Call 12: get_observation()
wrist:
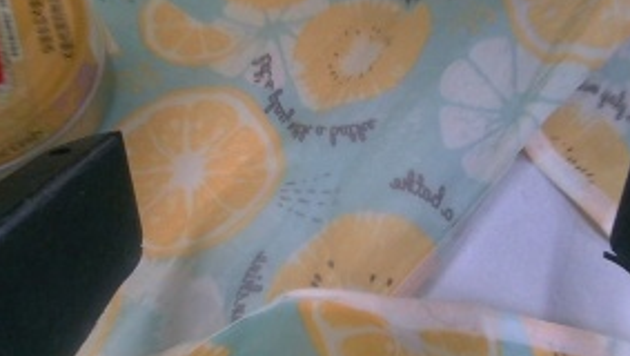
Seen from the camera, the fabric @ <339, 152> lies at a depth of 5.2 inches.
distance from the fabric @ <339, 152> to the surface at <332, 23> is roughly 1.9 inches
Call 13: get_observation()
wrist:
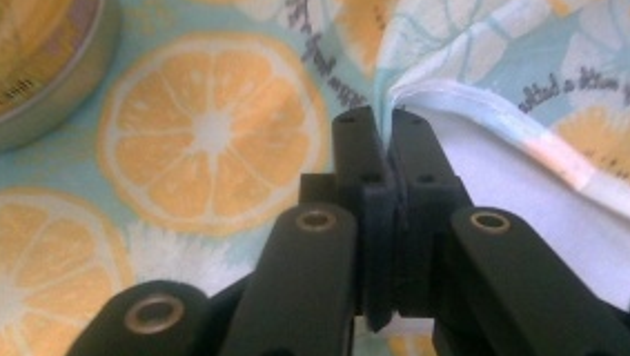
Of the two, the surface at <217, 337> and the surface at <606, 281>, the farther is the surface at <606, 281>.
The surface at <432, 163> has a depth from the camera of 3.5 inches.
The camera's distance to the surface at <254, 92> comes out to 4.8 inches.
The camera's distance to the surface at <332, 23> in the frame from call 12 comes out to 6.1 inches.
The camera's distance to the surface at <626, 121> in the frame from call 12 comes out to 5.4 inches.
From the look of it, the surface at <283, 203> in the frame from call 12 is 5.2 inches from the camera.
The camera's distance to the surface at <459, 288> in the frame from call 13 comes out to 2.9 inches.
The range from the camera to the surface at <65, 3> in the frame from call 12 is 5.3 inches.
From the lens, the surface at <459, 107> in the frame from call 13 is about 4.4 inches away.
